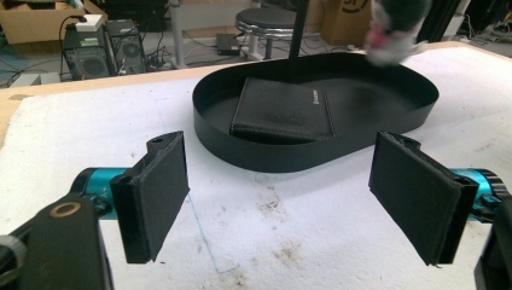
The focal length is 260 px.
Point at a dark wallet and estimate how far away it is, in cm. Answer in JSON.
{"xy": [281, 117], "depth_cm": 25.6}
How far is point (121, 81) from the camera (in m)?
0.34
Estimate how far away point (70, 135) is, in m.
0.24
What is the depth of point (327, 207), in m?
0.20
